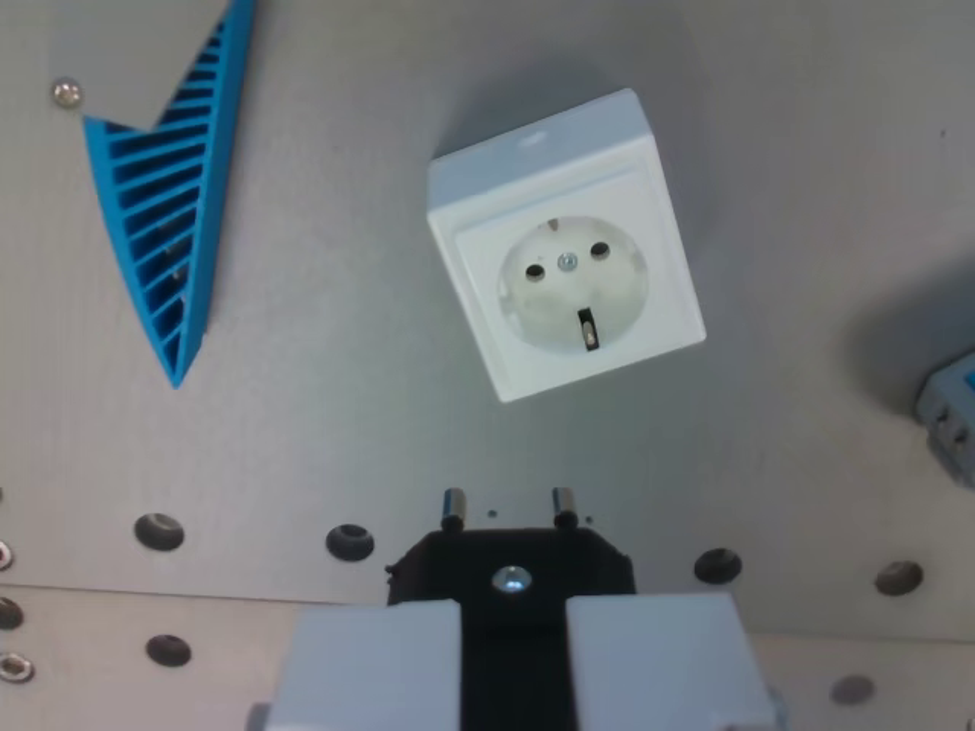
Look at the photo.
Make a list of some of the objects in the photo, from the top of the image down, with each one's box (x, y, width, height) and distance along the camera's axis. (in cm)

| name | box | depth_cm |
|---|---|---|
| blue plastic part | [84, 0, 170, 387] | 25.3 |
| white power socket | [428, 90, 277, 312] | 25.6 |

